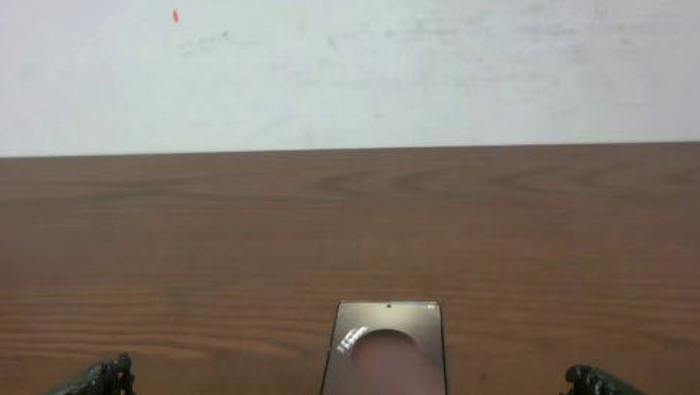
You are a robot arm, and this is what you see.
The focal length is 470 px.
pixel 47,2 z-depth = 0.539 m
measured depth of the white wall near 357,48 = 0.563 m
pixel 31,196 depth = 0.531 m
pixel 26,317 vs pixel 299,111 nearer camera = pixel 26,317
